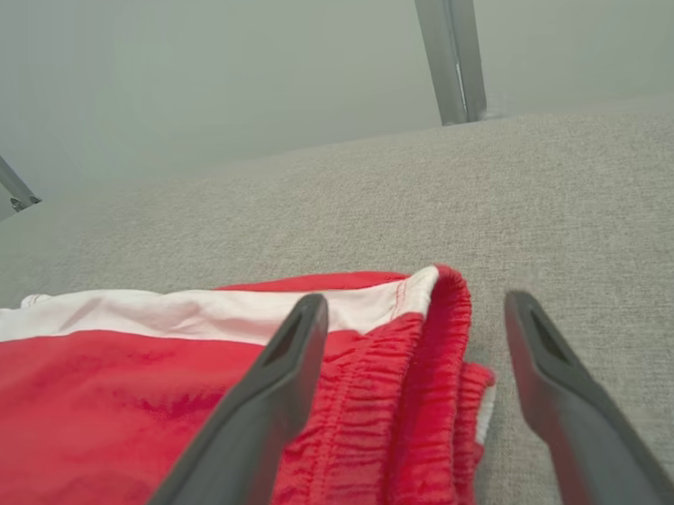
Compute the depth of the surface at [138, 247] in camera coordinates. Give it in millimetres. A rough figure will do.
355

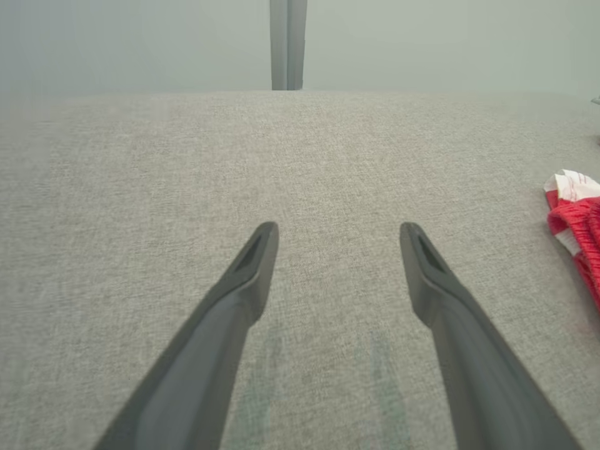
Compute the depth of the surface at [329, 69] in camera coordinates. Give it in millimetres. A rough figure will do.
659

